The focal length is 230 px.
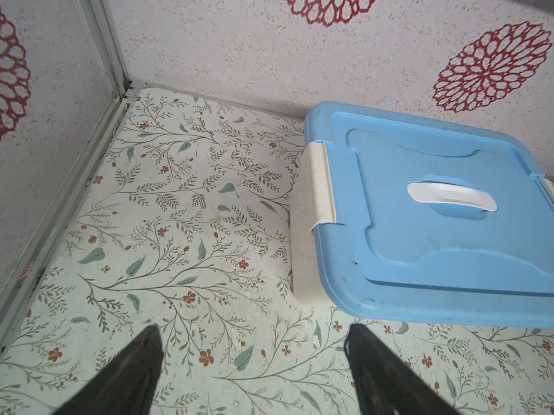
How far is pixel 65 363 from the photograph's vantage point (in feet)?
0.849

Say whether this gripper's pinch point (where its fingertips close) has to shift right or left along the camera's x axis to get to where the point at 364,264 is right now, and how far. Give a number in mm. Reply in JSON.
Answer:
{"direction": "right", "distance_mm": 85}

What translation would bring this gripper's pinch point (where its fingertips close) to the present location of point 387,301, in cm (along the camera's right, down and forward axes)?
(9.8, 2.2, 10.6)

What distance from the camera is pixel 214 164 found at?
1.435 feet

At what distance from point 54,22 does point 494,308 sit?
649 mm

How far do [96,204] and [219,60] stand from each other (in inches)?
13.81

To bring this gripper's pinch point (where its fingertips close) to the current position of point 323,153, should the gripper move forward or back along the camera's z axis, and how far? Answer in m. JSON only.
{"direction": "forward", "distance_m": 0.167}

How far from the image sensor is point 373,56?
0.469m

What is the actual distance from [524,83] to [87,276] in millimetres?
853

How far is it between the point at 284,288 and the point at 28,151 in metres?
0.433

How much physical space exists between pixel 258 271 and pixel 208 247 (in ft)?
0.282

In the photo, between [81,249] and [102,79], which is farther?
[102,79]

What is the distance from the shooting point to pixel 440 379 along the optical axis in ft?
0.205

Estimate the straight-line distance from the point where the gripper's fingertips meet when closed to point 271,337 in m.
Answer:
0.267

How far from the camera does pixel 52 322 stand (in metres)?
0.272

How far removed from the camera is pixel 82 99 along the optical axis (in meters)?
0.416

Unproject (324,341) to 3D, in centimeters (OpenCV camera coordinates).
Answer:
(6.8, 18.3, 34.8)

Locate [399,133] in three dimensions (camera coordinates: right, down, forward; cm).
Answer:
(15.6, -9.0, 31.4)

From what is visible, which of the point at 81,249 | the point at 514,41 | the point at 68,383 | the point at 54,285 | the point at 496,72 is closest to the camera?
the point at 68,383

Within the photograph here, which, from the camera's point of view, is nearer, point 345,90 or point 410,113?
point 345,90

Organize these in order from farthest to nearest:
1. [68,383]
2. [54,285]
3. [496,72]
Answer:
1. [496,72]
2. [54,285]
3. [68,383]

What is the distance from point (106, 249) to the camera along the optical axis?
325 mm

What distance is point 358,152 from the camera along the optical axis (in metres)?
0.277

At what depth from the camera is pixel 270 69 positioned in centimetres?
49.1

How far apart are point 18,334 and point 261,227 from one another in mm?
339

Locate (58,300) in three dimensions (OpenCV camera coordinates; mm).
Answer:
(-287, 114, 283)

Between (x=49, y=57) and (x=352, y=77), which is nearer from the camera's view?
(x=49, y=57)
